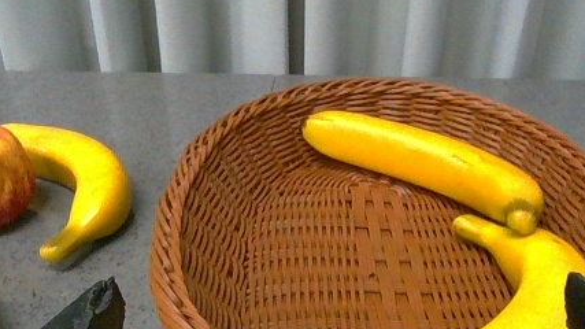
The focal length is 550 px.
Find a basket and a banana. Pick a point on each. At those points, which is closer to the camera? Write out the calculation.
Basket: at (314, 277), depth: about 32.7 cm
Banana: at (426, 158), depth: about 38.1 cm
Compare the depths: 32.7 < 38.1
Answer: basket
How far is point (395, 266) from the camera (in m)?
0.34
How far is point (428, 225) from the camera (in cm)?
37.0
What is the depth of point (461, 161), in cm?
36.8
